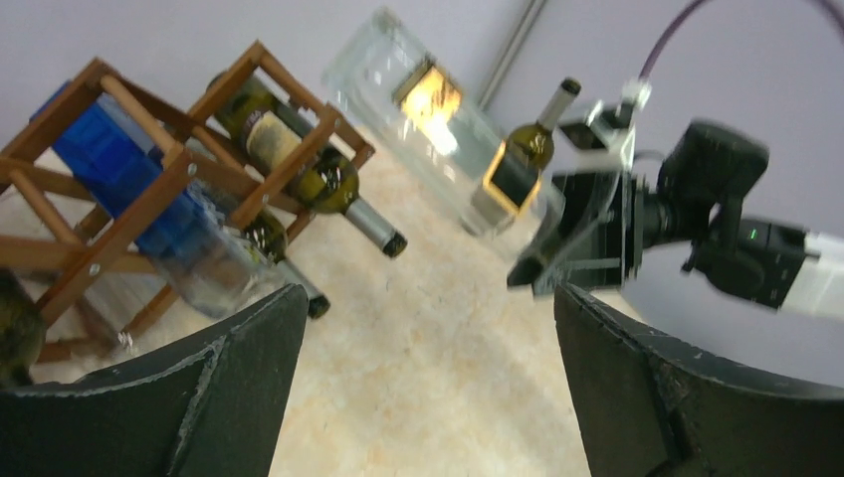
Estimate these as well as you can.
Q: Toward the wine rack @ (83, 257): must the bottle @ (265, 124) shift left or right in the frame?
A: left
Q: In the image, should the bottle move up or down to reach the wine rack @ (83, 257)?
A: down
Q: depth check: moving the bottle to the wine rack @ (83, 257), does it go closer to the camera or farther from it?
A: closer
